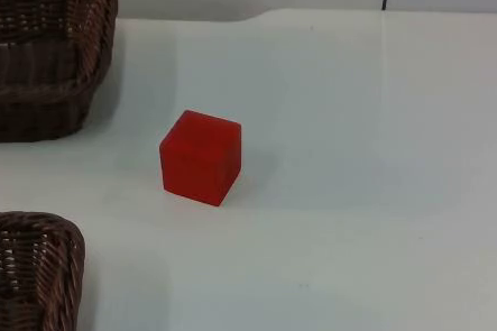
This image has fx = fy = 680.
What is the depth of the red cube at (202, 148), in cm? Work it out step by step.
Real size ≈ 6.6 cm
Edge pixels: (188, 198), (212, 116)
Size in pixels = √((212 − 188)² + (198 − 116)²) = 85 px
Distance from the camera = focal length × real size ÷ size in pixels = 680 × 6.6 ÷ 85 = 52.8 cm
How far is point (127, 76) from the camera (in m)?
0.66
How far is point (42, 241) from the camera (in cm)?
45.0
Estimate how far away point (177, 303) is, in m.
0.48
